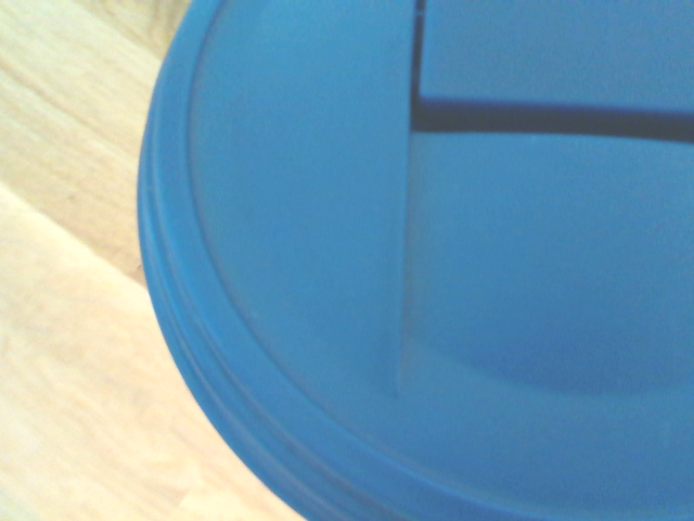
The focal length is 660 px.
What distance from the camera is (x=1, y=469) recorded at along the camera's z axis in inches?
10.45

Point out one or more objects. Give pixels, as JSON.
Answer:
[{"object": "blue lid", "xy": [434, 272]}]
